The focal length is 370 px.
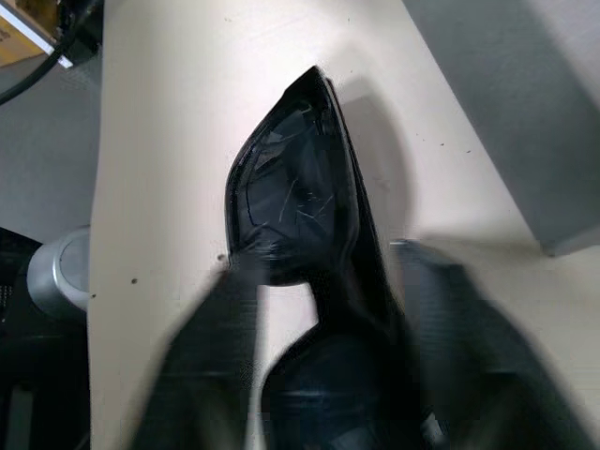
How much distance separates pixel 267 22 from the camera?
18.3 cm

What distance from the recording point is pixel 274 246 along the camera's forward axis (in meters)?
0.105

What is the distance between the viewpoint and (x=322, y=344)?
9.1 cm

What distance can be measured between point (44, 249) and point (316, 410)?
1.058ft

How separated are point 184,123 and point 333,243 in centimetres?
11.5

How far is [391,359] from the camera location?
0.084 meters

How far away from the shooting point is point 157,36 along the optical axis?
21.1 centimetres

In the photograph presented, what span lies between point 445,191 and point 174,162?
11.7 centimetres

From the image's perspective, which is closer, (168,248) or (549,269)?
(549,269)

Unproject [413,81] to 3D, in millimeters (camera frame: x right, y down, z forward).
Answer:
(44, -54, 138)

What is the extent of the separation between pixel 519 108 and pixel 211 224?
11.4 centimetres

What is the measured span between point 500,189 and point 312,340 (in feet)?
0.241

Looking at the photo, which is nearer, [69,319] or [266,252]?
[266,252]

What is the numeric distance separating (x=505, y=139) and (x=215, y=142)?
0.114 m

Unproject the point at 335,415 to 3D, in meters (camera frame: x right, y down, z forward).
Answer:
(0.009, 0.042, 0.081)

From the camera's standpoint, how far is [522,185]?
10.4 centimetres

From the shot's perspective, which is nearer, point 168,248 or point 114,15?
point 168,248

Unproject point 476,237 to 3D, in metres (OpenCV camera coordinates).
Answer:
(0.054, 0.004, 0.109)

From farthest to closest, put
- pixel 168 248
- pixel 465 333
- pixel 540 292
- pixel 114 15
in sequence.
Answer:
pixel 114 15 → pixel 168 248 → pixel 540 292 → pixel 465 333

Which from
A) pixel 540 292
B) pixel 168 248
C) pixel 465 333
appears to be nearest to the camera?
pixel 465 333

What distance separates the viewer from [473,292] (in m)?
0.078

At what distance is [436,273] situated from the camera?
8.6 cm

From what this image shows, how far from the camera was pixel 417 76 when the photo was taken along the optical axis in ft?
0.451
